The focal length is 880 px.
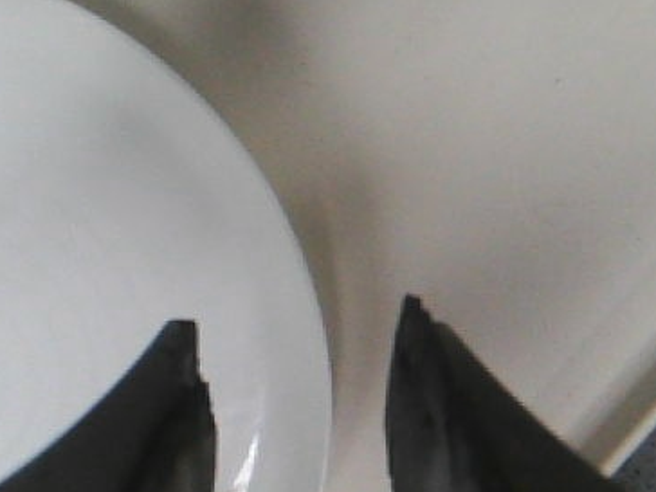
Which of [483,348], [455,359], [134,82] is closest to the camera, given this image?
[455,359]

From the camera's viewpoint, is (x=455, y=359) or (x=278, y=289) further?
(x=278, y=289)

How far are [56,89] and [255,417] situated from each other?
8.5 centimetres

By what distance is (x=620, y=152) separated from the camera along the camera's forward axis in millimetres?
194

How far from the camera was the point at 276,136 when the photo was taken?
0.645 feet

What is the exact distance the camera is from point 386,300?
0.660ft

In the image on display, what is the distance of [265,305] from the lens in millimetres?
195

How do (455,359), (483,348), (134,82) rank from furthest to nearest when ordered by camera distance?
1. (483,348)
2. (134,82)
3. (455,359)

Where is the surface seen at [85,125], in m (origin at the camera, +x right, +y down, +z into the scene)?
(-0.054, -0.027, 0.194)

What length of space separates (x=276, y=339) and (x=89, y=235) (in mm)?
49

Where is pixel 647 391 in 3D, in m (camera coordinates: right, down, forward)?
(0.070, 0.032, 0.200)

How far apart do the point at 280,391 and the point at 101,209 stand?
0.057m

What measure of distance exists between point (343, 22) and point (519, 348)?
8.3cm

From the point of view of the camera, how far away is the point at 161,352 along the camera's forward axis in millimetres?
110

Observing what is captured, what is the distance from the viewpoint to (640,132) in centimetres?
19.4

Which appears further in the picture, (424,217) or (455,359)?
(424,217)

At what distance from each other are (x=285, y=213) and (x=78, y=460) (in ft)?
0.390

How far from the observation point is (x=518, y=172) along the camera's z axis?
0.640 feet

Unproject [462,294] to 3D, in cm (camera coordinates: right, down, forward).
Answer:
(3.0, 1.1, 20.0)

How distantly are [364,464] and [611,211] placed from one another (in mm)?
80

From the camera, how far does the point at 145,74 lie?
7.01 inches

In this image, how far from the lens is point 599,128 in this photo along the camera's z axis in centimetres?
19.4
